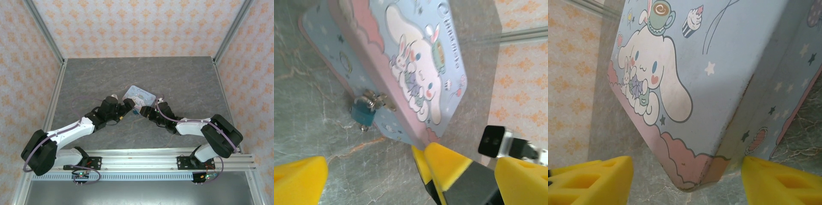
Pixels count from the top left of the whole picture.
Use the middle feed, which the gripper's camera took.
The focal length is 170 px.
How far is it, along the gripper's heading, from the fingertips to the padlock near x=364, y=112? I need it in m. Roughly 0.071 m ahead of the tips.
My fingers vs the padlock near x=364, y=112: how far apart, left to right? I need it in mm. Probably 45 mm to the left.
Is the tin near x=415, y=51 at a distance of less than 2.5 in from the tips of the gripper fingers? No
